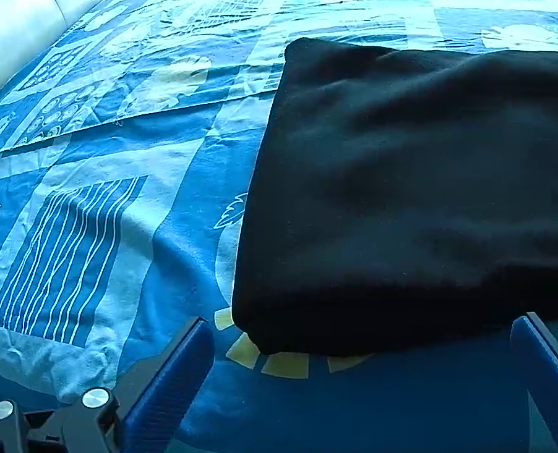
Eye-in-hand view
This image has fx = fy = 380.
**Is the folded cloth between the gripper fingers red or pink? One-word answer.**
Black

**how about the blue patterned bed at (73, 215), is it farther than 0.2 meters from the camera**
Yep.

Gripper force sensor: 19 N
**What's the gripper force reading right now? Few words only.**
19 N gripper force

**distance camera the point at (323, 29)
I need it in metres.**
Approximately 0.415 meters.

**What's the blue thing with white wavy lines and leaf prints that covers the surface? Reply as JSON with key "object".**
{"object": "patterned bed sheet"}

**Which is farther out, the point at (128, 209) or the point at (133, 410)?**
The point at (128, 209).

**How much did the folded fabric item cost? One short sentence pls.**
I can't tell its price from a photo.

